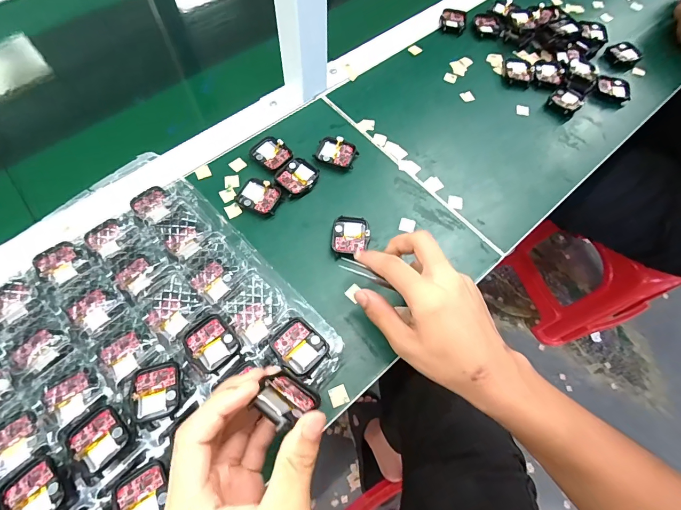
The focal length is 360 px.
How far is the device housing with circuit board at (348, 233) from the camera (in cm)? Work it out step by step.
Opposite edges: (350, 217), (350, 255)
True size ≈ 4.0 cm
Size in pixels = 255 - 217 = 38 px
Depth = focal length × true size / size in pixels = 360 × 4.0 / 38 = 37.9 cm
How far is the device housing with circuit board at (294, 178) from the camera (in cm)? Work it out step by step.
Opposite edges: (286, 192), (312, 166)
True size ≈ 4.2 cm
Size in pixels = √((312 - 286)² + (192 - 166)²) = 37 px
Depth = focal length × true size / size in pixels = 360 × 4.2 / 37 = 40.9 cm
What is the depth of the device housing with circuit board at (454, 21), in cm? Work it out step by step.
Opposite edges: (439, 21), (466, 21)
True size ≈ 3.9 cm
Size in pixels = 466 - 439 = 27 px
Depth = focal length × true size / size in pixels = 360 × 3.9 / 27 = 52.0 cm
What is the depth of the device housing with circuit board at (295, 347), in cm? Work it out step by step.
Opposite edges: (279, 330), (318, 365)
True size ≈ 4.4 cm
Size in pixels = √((318 - 279)² + (365 - 330)²) = 52 px
Depth = focal length × true size / size in pixels = 360 × 4.4 / 52 = 30.5 cm
